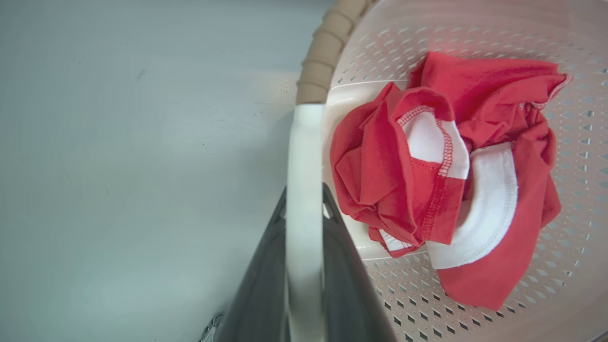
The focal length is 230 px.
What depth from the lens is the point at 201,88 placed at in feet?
0.891

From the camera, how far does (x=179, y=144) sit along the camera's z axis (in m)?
0.274

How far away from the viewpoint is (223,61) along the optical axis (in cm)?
27.2

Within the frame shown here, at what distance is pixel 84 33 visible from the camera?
255 mm

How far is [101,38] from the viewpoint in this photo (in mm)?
257

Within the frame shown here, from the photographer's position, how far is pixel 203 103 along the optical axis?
0.272 metres

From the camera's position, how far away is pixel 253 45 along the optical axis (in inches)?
10.75

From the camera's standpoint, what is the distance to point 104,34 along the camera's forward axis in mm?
257

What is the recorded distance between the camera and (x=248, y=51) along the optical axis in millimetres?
273
